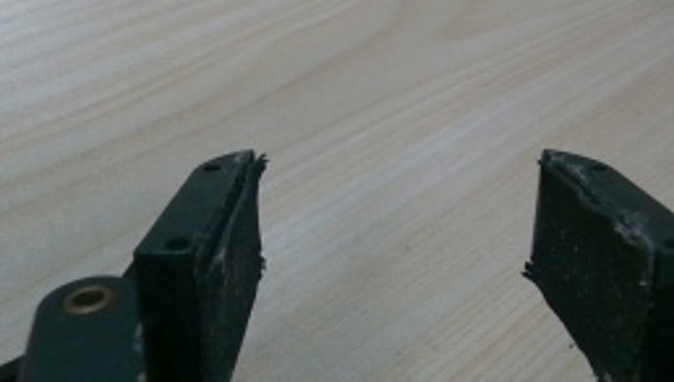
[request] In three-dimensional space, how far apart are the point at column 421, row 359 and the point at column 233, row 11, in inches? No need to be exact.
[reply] approx. 5 in
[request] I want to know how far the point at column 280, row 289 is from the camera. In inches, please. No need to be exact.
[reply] approx. 6 in
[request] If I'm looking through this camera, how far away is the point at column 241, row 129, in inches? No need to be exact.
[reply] approx. 7 in
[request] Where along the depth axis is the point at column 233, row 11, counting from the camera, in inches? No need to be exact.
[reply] approx. 8 in
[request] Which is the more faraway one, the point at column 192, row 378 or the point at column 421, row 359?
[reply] the point at column 421, row 359
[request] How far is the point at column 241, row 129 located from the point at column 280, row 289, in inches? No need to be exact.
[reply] approx. 2 in
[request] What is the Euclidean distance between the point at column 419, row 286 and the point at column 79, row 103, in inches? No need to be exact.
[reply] approx. 4 in
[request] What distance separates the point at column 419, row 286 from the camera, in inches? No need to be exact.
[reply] approx. 6 in
